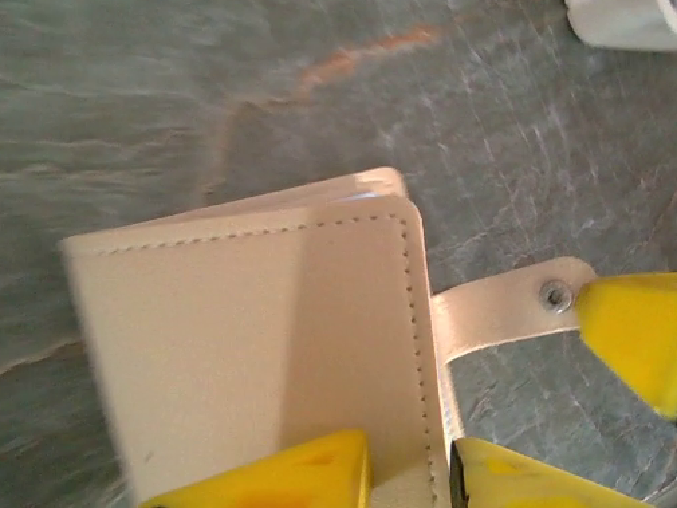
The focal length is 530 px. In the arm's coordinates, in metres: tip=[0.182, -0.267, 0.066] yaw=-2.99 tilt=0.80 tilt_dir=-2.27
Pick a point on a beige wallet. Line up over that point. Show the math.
Beige wallet: at (247, 354)
Where the gripper would land: (406, 468)
Offset right in the picture ≈ -0.023 m
Offset up in the picture ≈ 0.021 m
Picture right, in the arm's axes = (cos(yaw), sin(yaw)) = (cos(-2.99), sin(-2.99)) = (-0.989, -0.151)
Picture up, in the arm's axes = (-sin(yaw), cos(yaw)) = (0.151, -0.989)
Move = offset right × picture right + offset up × picture up = -0.023 × (-0.989, -0.151) + 0.021 × (0.151, -0.989) = (0.026, -0.017) m
New position = tip + move = (0.182, -0.267) + (0.026, -0.017) = (0.208, -0.284) m
Distance to move = √(0.026² + (-0.017)²) = 0.031 m
Lined up to begin with (within 0.02 m)? 0.031 ≥ 0.02, so no
